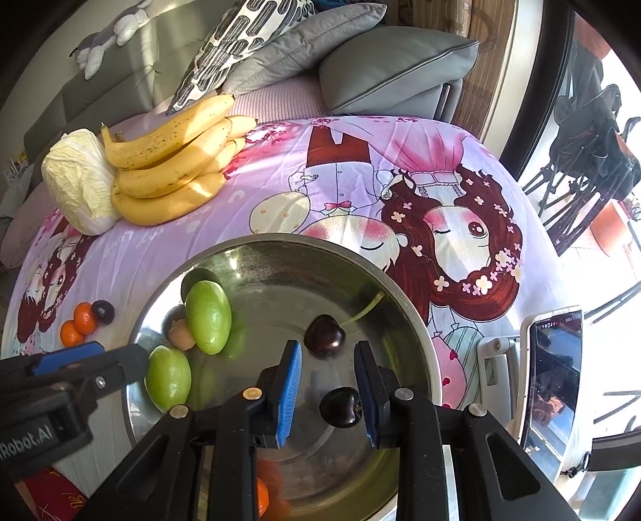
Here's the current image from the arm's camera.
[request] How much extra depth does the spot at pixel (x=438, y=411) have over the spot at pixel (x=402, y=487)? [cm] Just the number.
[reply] 2.7
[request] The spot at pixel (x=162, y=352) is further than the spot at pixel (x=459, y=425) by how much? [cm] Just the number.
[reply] 8.6
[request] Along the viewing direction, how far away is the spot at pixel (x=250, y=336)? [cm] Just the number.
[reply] 18.5
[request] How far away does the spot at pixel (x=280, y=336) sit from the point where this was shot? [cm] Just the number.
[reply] 18.4
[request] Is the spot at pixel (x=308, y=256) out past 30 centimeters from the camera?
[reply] no
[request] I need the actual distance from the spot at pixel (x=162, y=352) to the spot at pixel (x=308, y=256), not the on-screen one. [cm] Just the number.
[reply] 13.5
